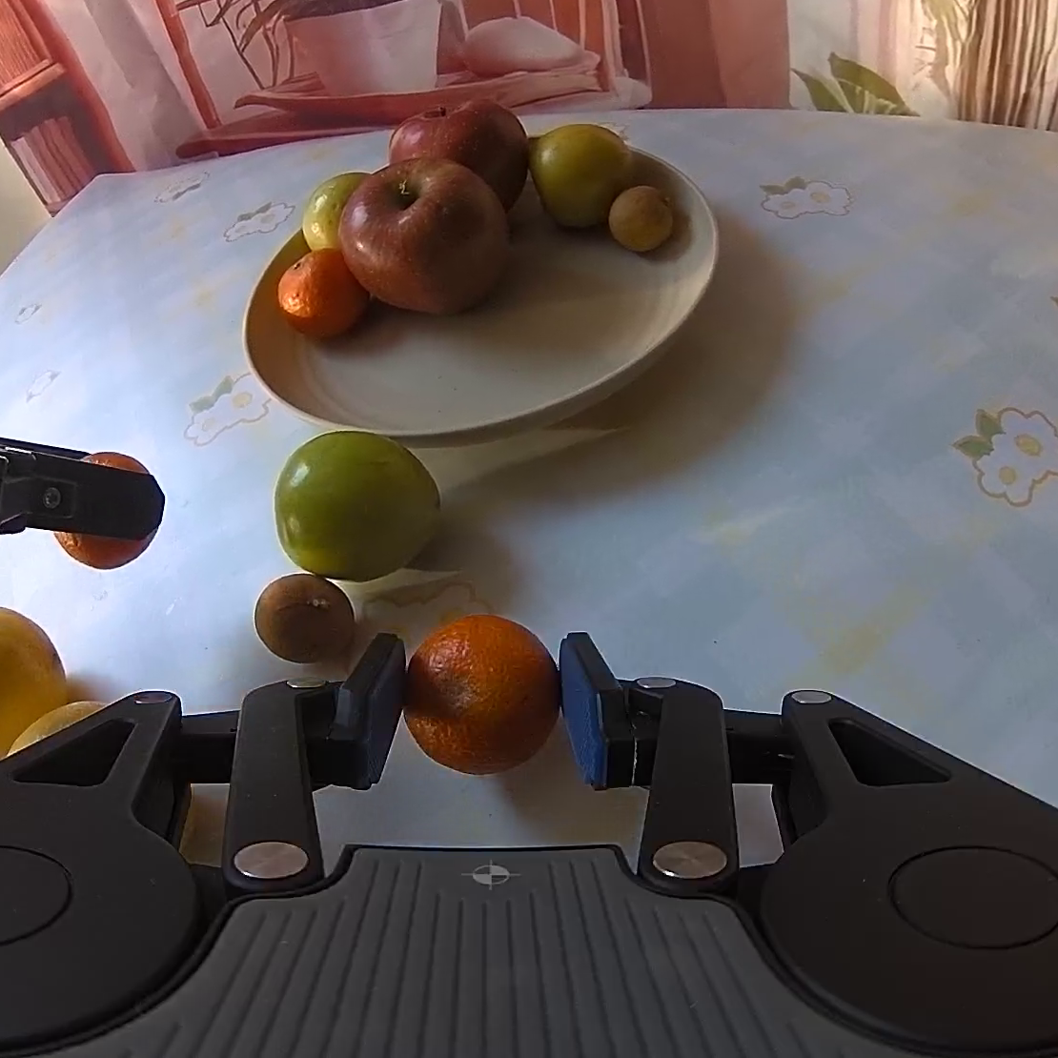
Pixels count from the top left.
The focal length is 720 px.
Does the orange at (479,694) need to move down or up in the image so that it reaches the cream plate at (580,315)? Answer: Up
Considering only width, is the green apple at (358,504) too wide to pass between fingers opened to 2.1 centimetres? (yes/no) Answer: Yes
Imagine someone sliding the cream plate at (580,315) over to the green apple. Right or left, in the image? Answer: Left
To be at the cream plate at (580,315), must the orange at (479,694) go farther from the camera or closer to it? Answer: Farther
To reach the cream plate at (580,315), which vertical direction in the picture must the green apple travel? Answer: Up
